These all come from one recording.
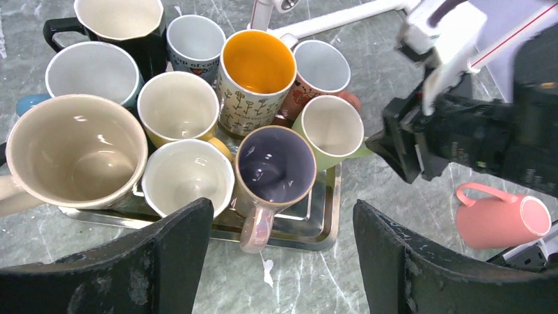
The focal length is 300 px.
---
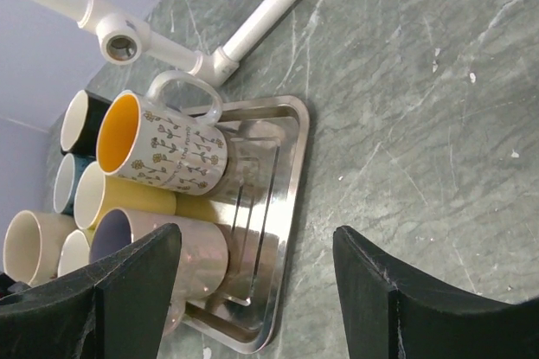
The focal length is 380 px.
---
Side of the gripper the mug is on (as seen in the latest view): left
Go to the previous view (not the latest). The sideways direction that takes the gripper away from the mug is left.
